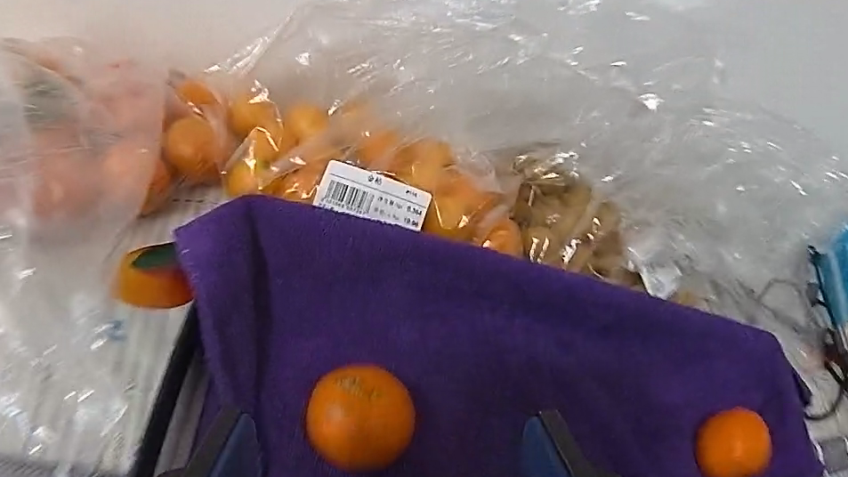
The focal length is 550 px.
how wide the large orange at 361,408 is? [centimeters] 4.1
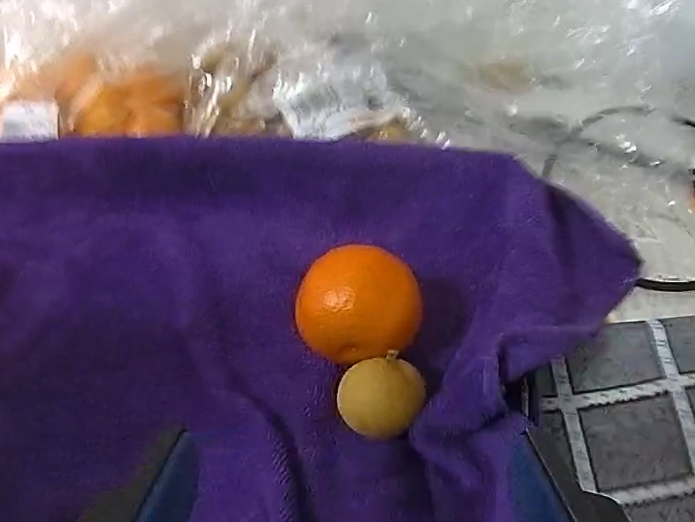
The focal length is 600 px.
how wide the small yellow-brown fruit at 381,393 is? [centimeters] 2.5
